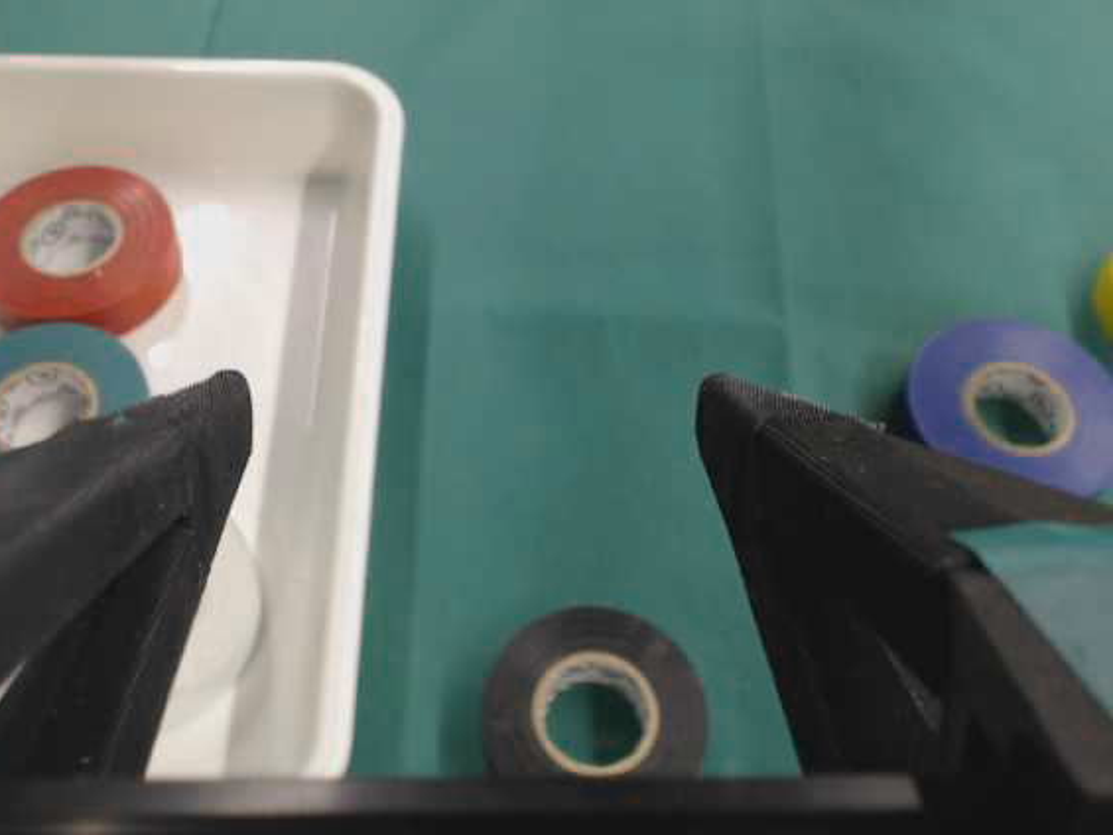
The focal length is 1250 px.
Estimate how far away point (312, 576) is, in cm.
41.0
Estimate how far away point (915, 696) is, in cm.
12.5
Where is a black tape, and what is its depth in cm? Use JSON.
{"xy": [576, 646], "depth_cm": 38.5}
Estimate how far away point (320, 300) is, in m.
0.478
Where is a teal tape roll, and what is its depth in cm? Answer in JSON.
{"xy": [38, 381], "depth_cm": 43.9}
